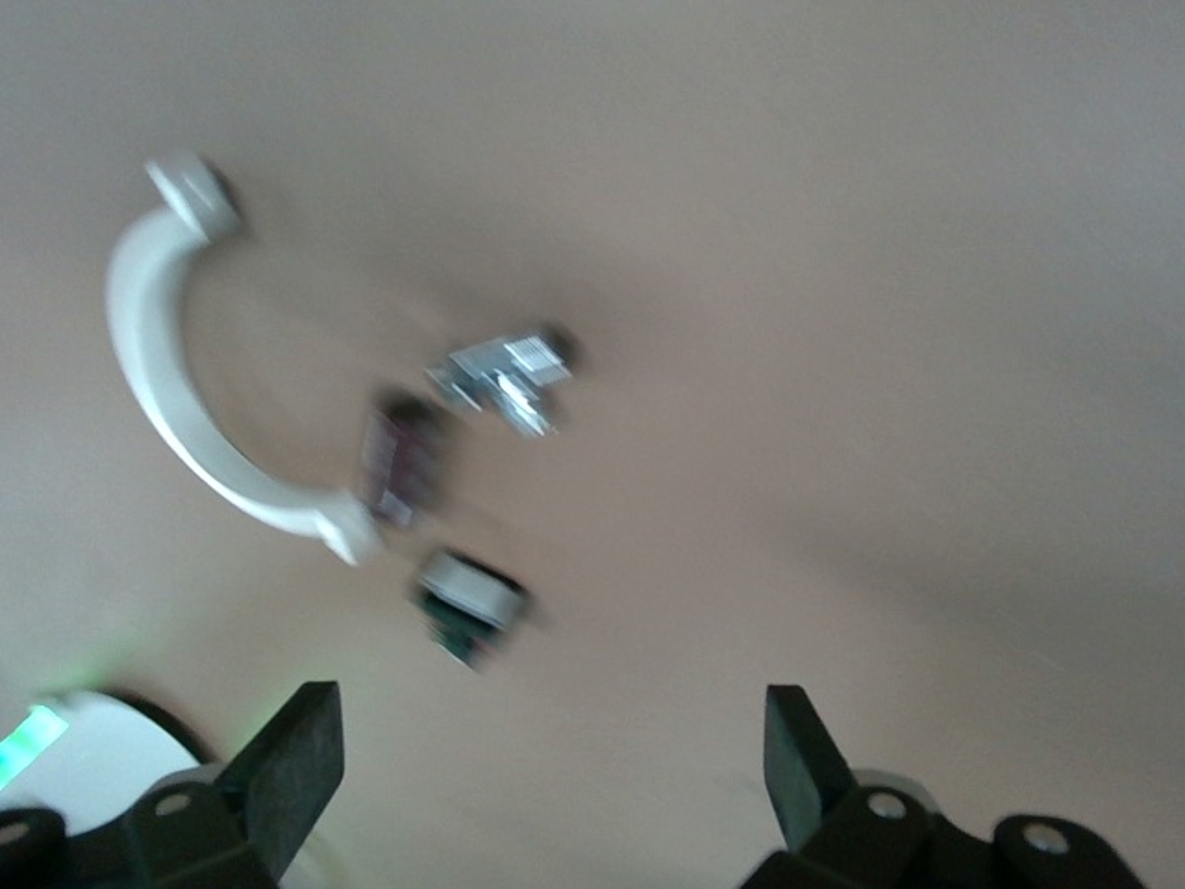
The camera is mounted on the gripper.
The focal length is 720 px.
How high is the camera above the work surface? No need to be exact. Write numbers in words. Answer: Twenty-eight centimetres.
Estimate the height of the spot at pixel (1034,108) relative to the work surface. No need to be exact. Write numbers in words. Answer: Zero centimetres.
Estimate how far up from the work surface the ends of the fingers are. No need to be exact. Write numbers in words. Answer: Seventeen centimetres.
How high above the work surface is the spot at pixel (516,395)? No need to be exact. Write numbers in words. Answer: Two centimetres.
